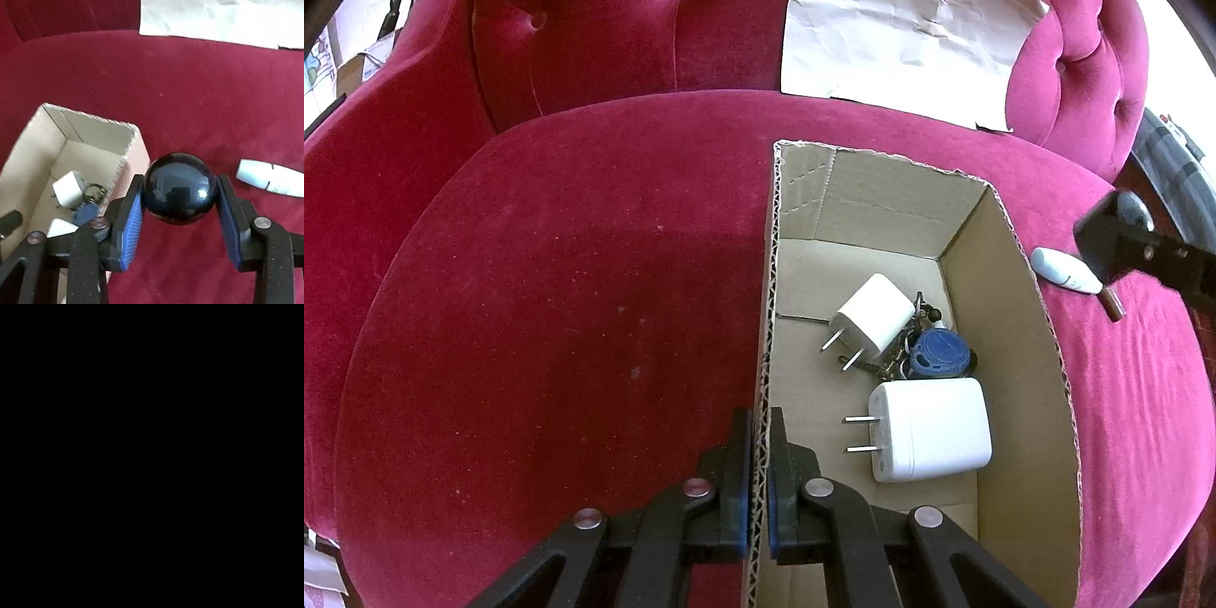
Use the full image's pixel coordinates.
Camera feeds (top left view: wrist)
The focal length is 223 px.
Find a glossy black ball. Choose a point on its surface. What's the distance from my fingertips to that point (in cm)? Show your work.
Where the fingertips would meet: at (183, 184), depth ≈ 12.9 cm
Glossy black ball: at (180, 192), depth ≈ 9.8 cm
Ahead = object depth − fingertip depth = 9.8 − 12.9 = -3.1 cm
Right of the fingertips ≈ -0.2 cm
Down from the fingertips ≈ -0.5 cm
Straight-line distance = √(ahead² + right² + down²) = √((-3.1)² + (-0.2)² + (-0.5)²) = 3.1 cm
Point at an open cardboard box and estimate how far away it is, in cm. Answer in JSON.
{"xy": [23, 161], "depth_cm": 18.4}
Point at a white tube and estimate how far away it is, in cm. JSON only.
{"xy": [277, 179], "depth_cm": 19.3}
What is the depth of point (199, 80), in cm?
30.0
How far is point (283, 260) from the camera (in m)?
0.055
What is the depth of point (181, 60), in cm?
32.8
